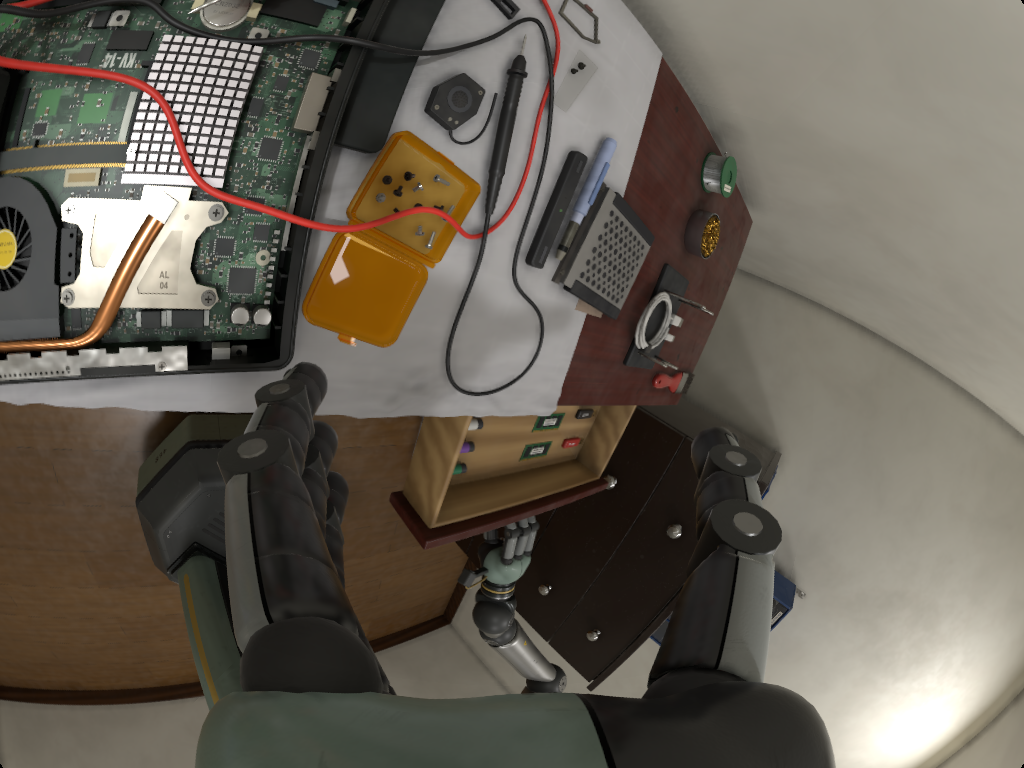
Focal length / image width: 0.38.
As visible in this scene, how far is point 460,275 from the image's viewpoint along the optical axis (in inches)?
9.41

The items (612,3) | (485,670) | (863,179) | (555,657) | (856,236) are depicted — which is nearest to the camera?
(612,3)

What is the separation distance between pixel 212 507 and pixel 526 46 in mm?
912

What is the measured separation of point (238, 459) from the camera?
0.210 ft

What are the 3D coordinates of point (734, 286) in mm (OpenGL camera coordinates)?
(723, 317, -1077)

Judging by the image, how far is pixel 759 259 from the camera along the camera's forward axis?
840 mm

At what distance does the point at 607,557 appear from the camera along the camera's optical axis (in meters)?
0.89

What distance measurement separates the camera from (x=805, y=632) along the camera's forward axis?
0.81 metres

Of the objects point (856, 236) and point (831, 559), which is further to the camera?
point (831, 559)

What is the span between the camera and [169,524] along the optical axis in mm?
546

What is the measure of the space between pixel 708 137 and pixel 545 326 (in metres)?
0.32

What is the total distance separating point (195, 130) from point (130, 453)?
3.404ft

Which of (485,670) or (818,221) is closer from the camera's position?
(818,221)

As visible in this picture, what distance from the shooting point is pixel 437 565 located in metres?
1.77

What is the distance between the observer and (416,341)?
24.1 centimetres

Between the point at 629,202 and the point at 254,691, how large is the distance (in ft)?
1.23

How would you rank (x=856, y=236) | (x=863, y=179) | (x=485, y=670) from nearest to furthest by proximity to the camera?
(x=863, y=179) → (x=856, y=236) → (x=485, y=670)

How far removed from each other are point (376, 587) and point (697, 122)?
191.8 cm

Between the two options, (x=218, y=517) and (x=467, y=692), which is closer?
(x=218, y=517)

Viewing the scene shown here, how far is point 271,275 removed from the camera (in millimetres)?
142

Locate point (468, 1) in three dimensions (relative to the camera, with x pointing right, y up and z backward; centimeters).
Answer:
(-2.5, 21.7, -14.0)

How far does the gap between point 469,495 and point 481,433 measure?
8.9 centimetres

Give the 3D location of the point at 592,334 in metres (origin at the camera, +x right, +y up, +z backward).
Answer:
(0.079, 0.049, -0.371)
